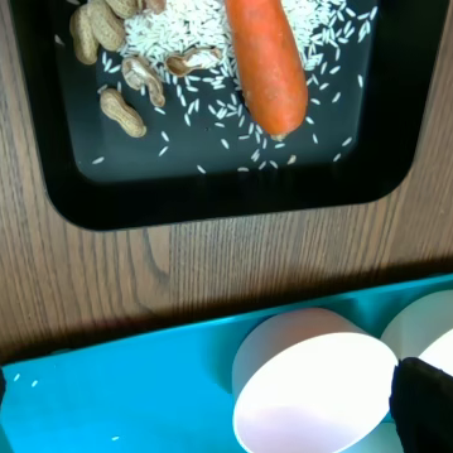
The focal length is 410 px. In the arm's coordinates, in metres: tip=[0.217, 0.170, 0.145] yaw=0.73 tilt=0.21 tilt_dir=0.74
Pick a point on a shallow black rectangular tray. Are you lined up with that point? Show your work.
Shallow black rectangular tray: at (144, 189)
Going straight down, the gripper lands at: (139, 172)
Error right in the image ~ 0.003 m
Error up in the image ~ -0.009 m
Image right, in the arm's axes = (cos(yaw), sin(yaw)) = (cos(0.73), sin(0.73)) = (0.745, 0.667)
Image up, in the arm's axes = (-sin(yaw), cos(yaw)) = (-0.667, 0.745)
Move = error right * image right + error up * image up = 0.003 * (0.745, 0.667) + (-0.009) * (-0.667, 0.745) = (0.008, -0.005) m
Goal = tip + move = (0.217, 0.170) + (0.008, -0.005) = (0.225, 0.165) m
Distance to move = sqrt(0.008**2 + (-0.005)**2) = 0.009 m
Lined up (within 0.02 m)? 0.009 < 0.02, so yes
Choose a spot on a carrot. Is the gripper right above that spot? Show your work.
Carrot: at (268, 57)
Going straight down, the gripper lands at: (139, 172)
Error right in the image ~ 0.060 m
Error up in the image ~ 0.061 m
Image right, in the arm's axes = (cos(yaw), sin(yaw)) = (cos(0.73), sin(0.73)) = (0.745, 0.667)
Image up, in the arm's axes = (-sin(yaw), cos(yaw)) = (-0.667, 0.745)
Move = error right * image right + error up * image up = 0.060 * (0.745, 0.667) + 0.061 * (-0.667, 0.745) = (0.004, 0.085) m
Goal = tip + move = (0.217, 0.170) + (0.004, 0.085) = (0.221, 0.255) m
Distance to move = sqrt(0.004**2 + 0.085**2) = 0.085 m
Lined up (within 0.02 m)? 0.085 >= 0.02, so no
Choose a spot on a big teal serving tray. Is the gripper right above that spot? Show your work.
Big teal serving tray: at (128, 395)
Going straight down, the gripper lands at: (139, 172)
Error right in the image ~ -0.018 m
Error up in the image ~ -0.170 m
Image right, in the arm's axes = (cos(yaw), sin(yaw)) = (cos(0.73), sin(0.73)) = (0.745, 0.667)
Image up, in the arm's axes = (-sin(yaw), cos(yaw)) = (-0.667, 0.745)
Move = error right * image right + error up * image up = -0.018 * (0.745, 0.667) + (-0.170) * (-0.667, 0.745) = (0.100, -0.139) m
Goal = tip + move = (0.217, 0.170) + (0.100, -0.139) = (0.317, 0.031) m
Distance to move = sqrt(0.100**2 + (-0.139)**2) = 0.171 m
Lined up (within 0.02 m)? 0.171 >= 0.02, so no
